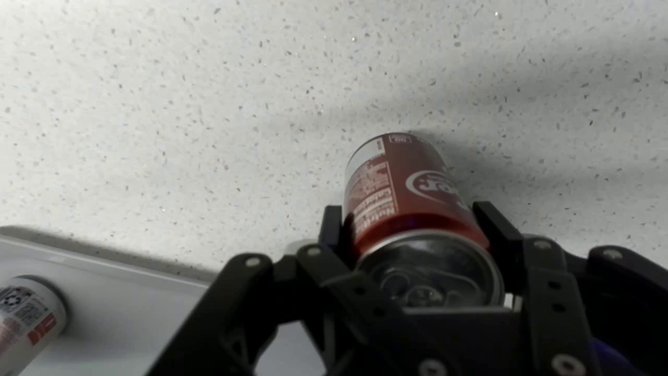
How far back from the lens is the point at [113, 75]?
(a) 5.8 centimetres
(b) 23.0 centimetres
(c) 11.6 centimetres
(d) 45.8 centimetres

(b) 23.0 centimetres

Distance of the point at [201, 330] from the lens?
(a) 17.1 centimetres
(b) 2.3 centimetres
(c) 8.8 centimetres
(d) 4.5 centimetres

(c) 8.8 centimetres

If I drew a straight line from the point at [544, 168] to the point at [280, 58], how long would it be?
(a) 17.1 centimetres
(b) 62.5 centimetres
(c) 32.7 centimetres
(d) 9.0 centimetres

(a) 17.1 centimetres

